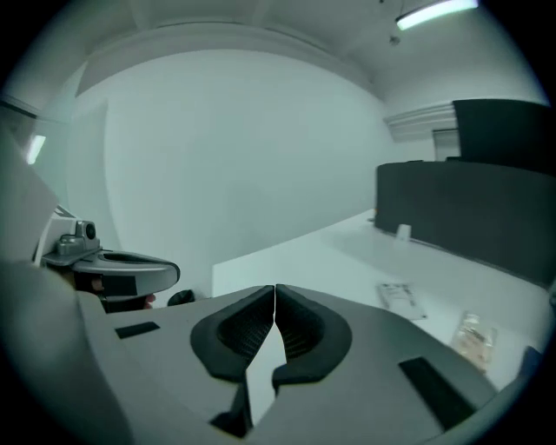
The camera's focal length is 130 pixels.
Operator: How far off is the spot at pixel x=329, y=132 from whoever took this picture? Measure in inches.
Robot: Approx. 50.7 inches.
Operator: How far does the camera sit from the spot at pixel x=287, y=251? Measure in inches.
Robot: Approx. 17.4 inches.
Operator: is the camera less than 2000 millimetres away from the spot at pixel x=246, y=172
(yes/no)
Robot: Yes.
